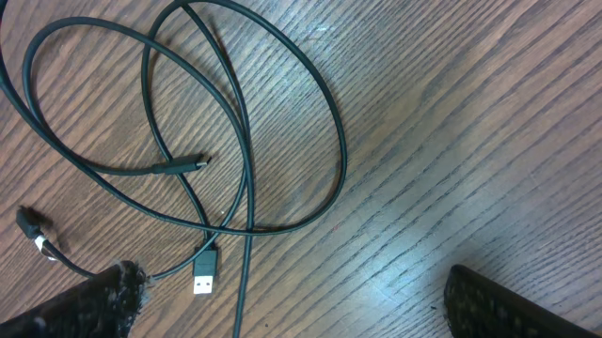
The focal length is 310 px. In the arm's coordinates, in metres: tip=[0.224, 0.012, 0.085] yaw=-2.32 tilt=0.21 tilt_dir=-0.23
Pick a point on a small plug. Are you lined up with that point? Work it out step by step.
Small plug: at (205, 262)
Where the gripper would land: (315, 186)
Error right in the picture ≈ -0.072 m
Error up in the picture ≈ -0.055 m
Picture right, in the arm's axes = (cos(yaw), sin(yaw)) = (cos(-2.32), sin(-2.32)) = (-0.681, -0.732)
Picture up, in the arm's axes = (-sin(yaw), cos(yaw)) = (0.732, -0.681)
Move = error right * picture right + error up * picture up = -0.072 * (-0.681, -0.732) + (-0.055) * (0.732, -0.681) = (0.009, 0.090) m
Target = tip + move = (0.224, 0.012) + (0.009, 0.090) = (0.233, 0.102) m
Length of the move = sqrt(0.009^2 + 0.090^2) = 0.090 m
Lined up (within 0.02 m)? 0.090 >= 0.02, so no
